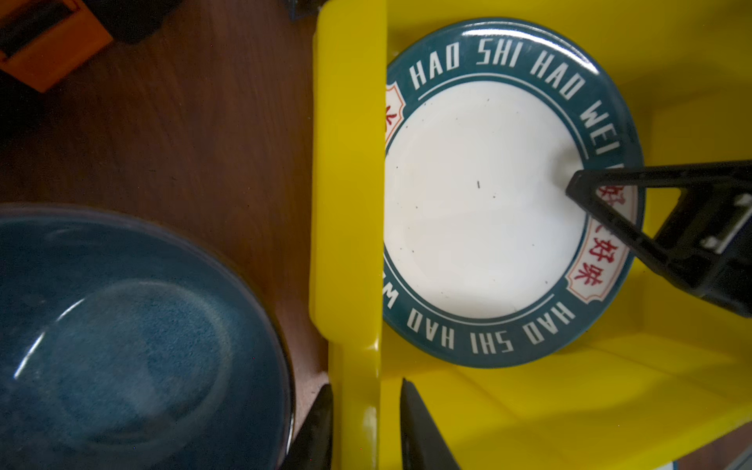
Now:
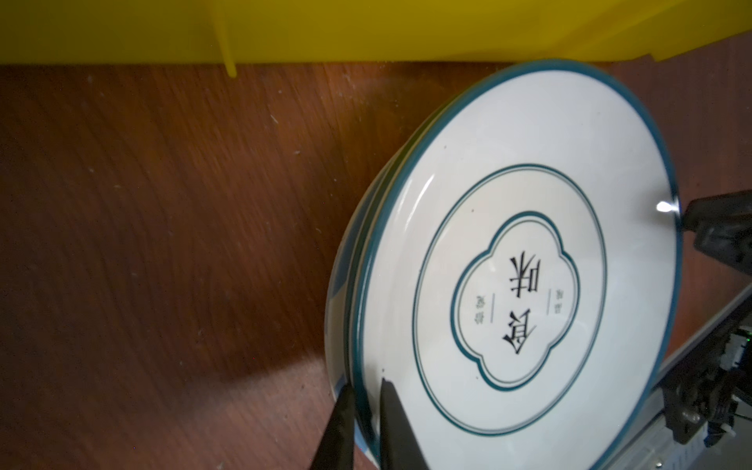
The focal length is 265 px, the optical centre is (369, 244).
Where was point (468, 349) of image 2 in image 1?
out of view
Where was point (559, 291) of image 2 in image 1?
out of view
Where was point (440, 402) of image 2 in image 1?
out of view
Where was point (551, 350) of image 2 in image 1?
out of view
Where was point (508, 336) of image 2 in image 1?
out of view
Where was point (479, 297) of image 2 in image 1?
out of view
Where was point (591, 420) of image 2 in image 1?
out of view
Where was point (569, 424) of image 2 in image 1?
out of view
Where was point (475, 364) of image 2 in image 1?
out of view
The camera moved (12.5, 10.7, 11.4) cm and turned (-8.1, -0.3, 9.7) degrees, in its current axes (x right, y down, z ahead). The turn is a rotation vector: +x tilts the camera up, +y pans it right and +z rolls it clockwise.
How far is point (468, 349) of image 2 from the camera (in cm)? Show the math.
Same point in image 1: out of view, so can't triangulate
Estimated depth: about 12.8 cm
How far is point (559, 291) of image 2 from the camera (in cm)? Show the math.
Same point in image 1: out of view, so can't triangulate
Estimated depth: about 14.6 cm
